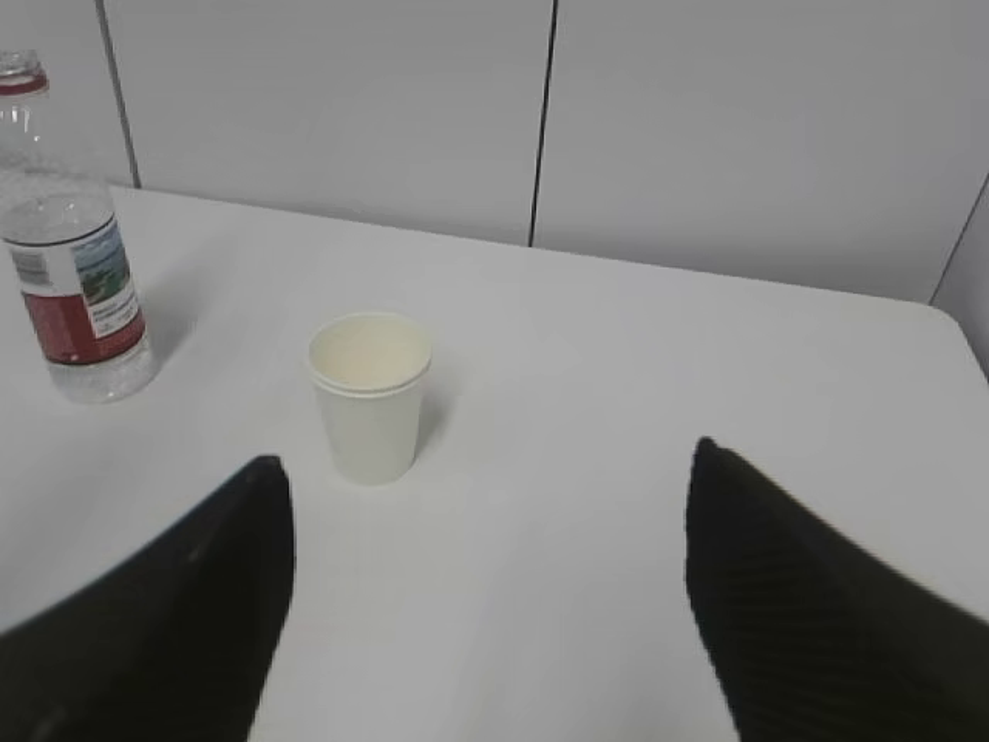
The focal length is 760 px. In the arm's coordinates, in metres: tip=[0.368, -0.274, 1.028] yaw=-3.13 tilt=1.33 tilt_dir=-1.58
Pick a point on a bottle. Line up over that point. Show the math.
Bottle: pixel (70, 263)
Where the gripper would land: below the image
Offset right in the image ~ -0.231 m
Offset up in the image ~ 0.316 m
Image right, in the arm's axes = (cos(yaw), sin(yaw)) = (cos(-3.13), sin(-3.13)) = (-1.000, -0.012)
Image up, in the arm's axes = (-sin(yaw), cos(yaw)) = (0.012, -1.000)
Move = offset right * image right + offset up * image up = -0.231 * (-1.000, -0.012) + 0.316 * (0.012, -1.000) = (0.235, -0.313) m
Target = tip + move = (0.368, -0.274) + (0.235, -0.313) = (0.603, -0.587) m
Distance to move = sqrt(0.235**2 + (-0.313)**2) = 0.391 m
Lined up already (within 0.02 m)? 0.391 >= 0.02, so no
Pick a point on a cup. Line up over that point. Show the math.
Cup: pixel (368, 394)
Where the gripper would land: below the image
Offset right in the image ~ -0.048 m
Offset up in the image ~ 0.234 m
Image right, in the arm's axes = (cos(yaw), sin(yaw)) = (cos(-3.13), sin(-3.13)) = (-1.000, -0.012)
Image up, in the arm's axes = (-sin(yaw), cos(yaw)) = (0.012, -1.000)
Move = offset right * image right + offset up * image up = -0.048 * (-1.000, -0.012) + 0.234 * (0.012, -1.000) = (0.051, -0.233) m
Target = tip + move = (0.368, -0.274) + (0.051, -0.233) = (0.419, -0.507) m
Distance to move = sqrt(0.051**2 + (-0.233)**2) = 0.239 m
Lined up already (within 0.02 m)? 0.239 >= 0.02, so no
